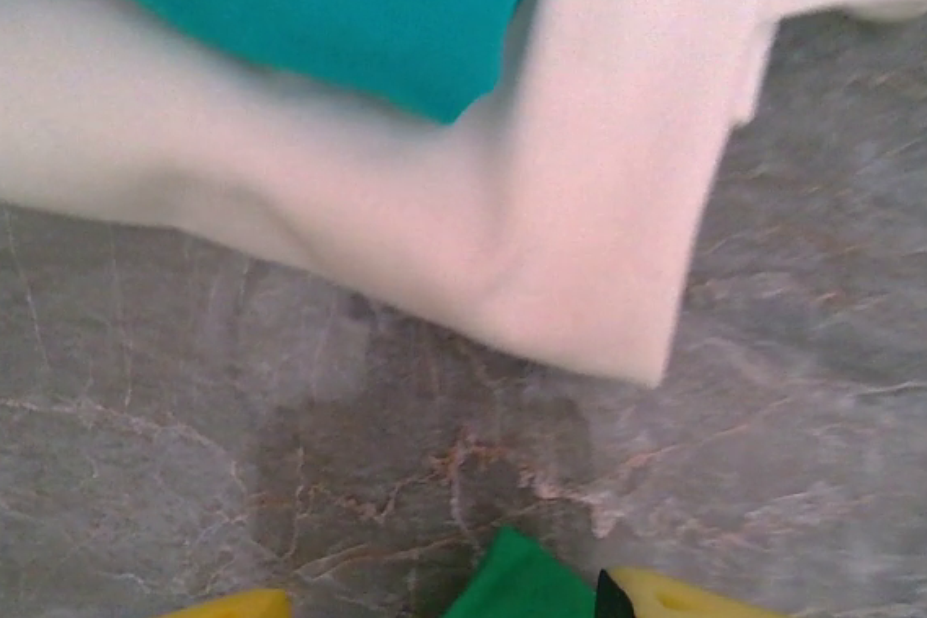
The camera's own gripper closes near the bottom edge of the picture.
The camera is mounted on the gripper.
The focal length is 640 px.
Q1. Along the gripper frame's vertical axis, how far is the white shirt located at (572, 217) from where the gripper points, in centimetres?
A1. For the arm to point straight at the white shirt located at (572, 217), its up/down shift in the gripper's frame is 4.9 centimetres up.

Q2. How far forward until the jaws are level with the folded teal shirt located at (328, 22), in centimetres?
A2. 3.1 centimetres from the fingertips.

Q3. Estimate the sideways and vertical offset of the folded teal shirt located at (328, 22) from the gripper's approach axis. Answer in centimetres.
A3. Move 1.6 centimetres to the left and 7.6 centimetres up.

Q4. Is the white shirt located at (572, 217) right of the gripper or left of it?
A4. Looks like right.

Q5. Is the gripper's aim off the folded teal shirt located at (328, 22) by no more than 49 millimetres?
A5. No.

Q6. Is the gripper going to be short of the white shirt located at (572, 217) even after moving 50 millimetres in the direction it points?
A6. No.

